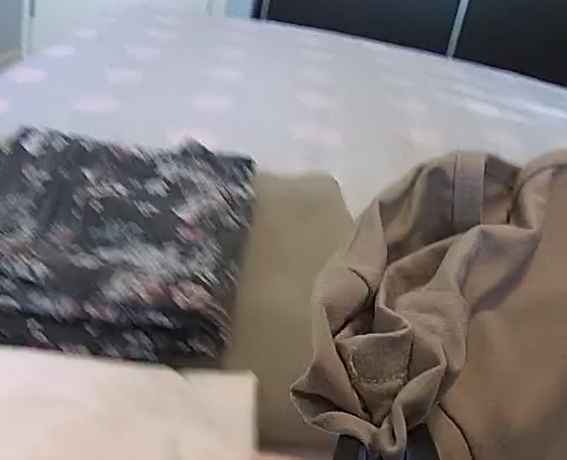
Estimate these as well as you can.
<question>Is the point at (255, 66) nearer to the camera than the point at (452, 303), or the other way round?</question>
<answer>It looks like the point at (452, 303) is nearer.</answer>
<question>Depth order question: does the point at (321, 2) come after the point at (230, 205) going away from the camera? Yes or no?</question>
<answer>yes</answer>
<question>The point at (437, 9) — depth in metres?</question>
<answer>Looks like 2.50 m.</answer>
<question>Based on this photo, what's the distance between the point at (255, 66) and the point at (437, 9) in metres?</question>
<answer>Approximately 1.54 m.</answer>
